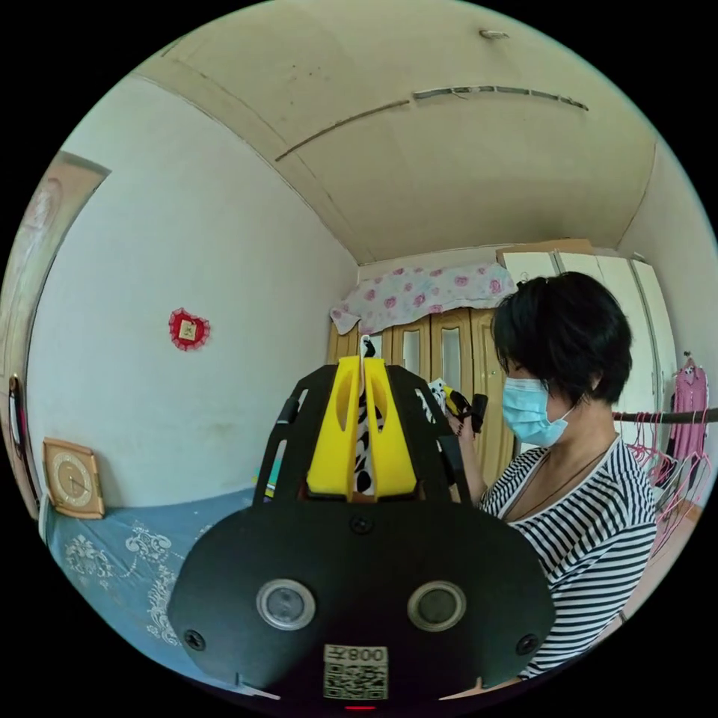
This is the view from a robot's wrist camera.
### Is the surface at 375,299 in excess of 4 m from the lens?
no

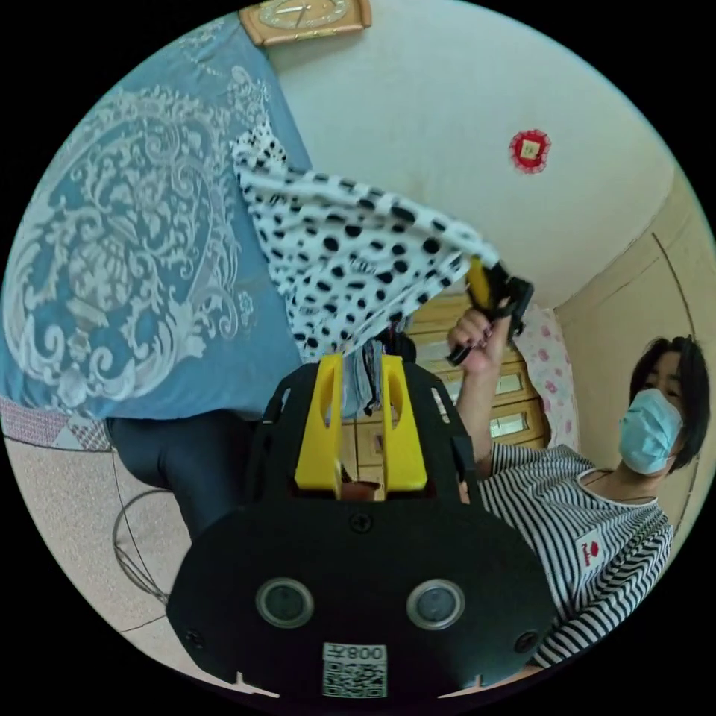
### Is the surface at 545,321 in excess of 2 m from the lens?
yes

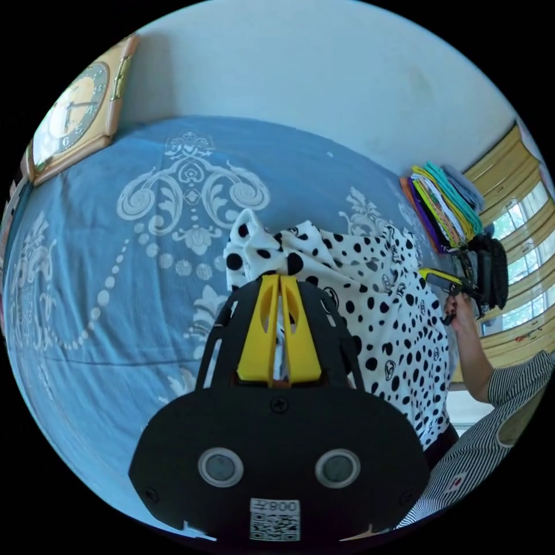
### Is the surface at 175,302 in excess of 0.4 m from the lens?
no

